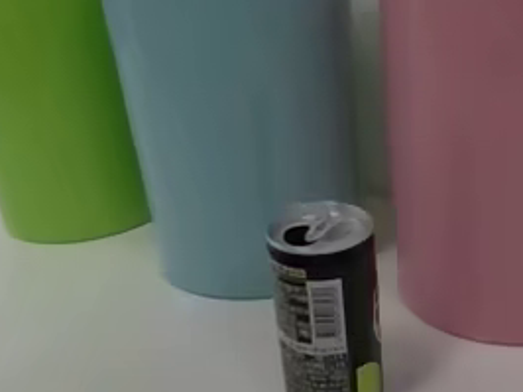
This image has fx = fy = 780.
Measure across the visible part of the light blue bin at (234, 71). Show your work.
True span ≈ 14.1 cm
Edges: (129, 117), (351, 100)
Span in the image = √((351 - 129)² + (117 - 100)²) = 223 px
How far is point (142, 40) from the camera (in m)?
0.445
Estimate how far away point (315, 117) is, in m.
0.474
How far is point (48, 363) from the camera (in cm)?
46.9
